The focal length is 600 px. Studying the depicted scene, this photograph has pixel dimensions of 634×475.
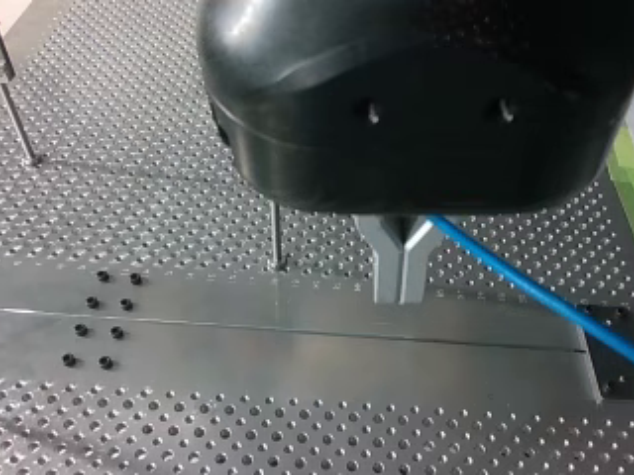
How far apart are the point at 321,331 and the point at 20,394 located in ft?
0.812

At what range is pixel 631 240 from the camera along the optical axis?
62.7 centimetres

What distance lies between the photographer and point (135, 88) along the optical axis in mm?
783

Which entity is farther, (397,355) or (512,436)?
(397,355)

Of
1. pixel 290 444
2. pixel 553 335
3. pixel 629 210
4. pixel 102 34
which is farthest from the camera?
pixel 102 34

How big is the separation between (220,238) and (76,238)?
0.455 feet

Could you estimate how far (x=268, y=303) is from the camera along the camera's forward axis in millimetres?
560

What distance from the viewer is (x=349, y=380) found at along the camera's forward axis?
506mm

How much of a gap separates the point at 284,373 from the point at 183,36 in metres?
0.563

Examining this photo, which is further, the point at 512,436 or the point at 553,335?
the point at 553,335

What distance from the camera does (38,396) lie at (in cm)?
49.2

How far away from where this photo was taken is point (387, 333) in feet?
1.769

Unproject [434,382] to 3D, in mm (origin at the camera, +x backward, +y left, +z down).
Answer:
(-507, -101, 124)

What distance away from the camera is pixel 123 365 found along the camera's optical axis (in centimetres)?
51.3

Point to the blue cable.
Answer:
(571, 315)

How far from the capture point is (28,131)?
71.7 cm

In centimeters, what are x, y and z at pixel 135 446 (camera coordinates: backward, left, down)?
(-46.4, 13.7, 15.9)

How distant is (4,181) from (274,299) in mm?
325
